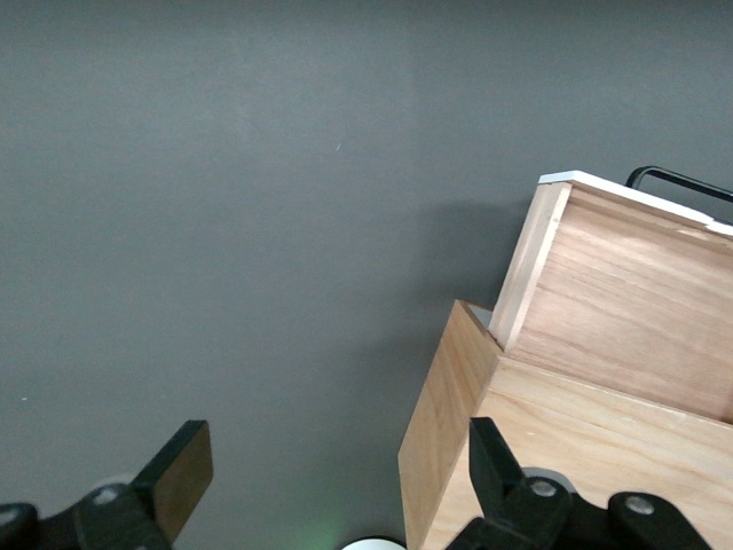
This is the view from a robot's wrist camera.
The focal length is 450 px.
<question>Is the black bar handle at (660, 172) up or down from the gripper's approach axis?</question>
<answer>For pointing at the black bar handle at (660, 172), the required vertical shift in the gripper frame is up.</answer>
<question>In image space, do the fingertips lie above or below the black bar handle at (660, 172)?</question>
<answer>In the 2D image, the fingertips are below the black bar handle at (660, 172).</answer>
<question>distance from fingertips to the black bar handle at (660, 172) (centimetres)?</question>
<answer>The fingertips are 43.6 cm from the black bar handle at (660, 172).</answer>
